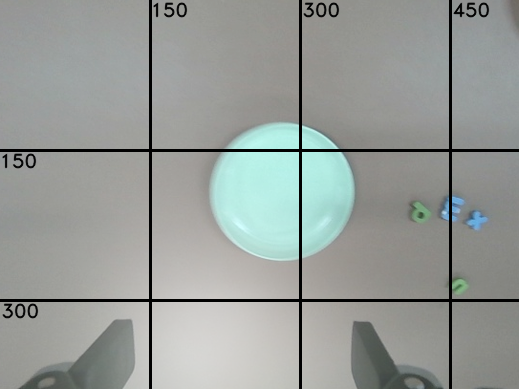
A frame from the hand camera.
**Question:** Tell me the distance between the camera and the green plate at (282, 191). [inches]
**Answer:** 21.4 inches

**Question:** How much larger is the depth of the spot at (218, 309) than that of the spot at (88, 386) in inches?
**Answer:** 19.0 inches

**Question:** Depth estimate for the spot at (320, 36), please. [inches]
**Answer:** 19.8 inches

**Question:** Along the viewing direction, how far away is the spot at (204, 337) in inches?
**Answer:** 24.0 inches

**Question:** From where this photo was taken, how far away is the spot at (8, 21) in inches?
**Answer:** 19.5 inches

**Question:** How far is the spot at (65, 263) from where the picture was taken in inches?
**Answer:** 22.8 inches

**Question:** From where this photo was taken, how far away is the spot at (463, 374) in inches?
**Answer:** 24.9 inches

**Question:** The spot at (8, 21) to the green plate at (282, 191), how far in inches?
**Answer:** 17.0 inches

